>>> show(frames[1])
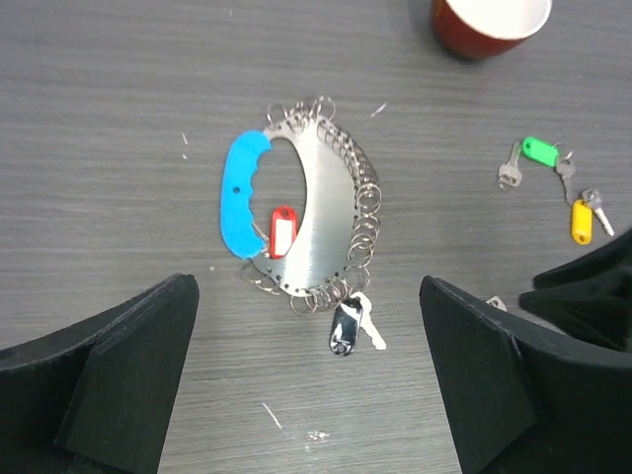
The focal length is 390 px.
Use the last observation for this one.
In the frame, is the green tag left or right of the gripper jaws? Right
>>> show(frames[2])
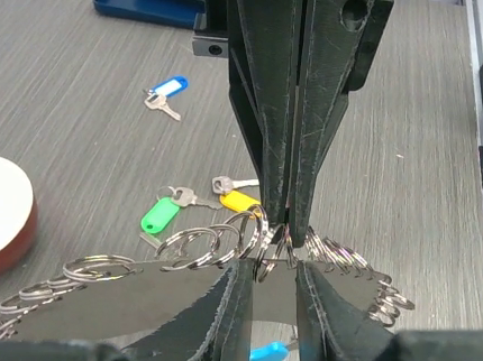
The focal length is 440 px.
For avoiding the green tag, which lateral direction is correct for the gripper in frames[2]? Right
